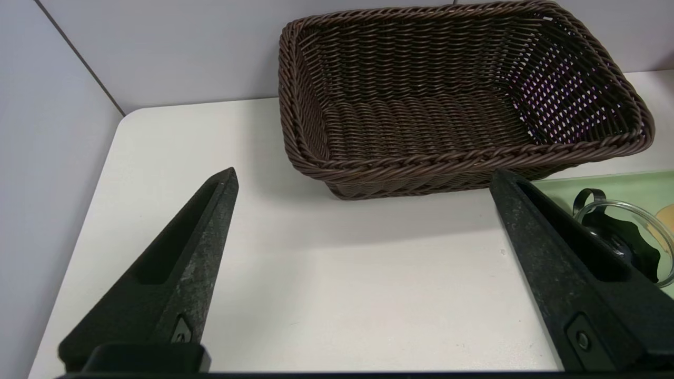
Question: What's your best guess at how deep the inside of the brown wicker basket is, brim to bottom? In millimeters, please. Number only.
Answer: 93

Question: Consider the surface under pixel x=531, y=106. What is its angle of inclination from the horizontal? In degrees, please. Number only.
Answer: 73

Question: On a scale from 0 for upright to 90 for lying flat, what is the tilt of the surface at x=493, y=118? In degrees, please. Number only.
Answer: 89

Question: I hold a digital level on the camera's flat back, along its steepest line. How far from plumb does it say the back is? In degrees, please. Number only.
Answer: 58

